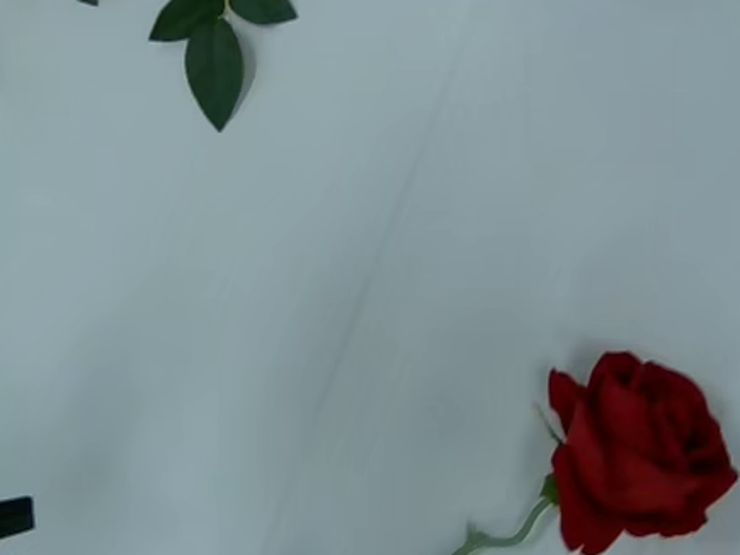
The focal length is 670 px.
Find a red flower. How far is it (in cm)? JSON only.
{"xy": [633, 446], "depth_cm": 28.2}
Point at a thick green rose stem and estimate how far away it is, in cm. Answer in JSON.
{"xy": [475, 540], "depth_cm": 37.4}
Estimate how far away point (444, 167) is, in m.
0.397
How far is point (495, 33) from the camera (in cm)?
38.7
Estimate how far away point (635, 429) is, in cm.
28.2
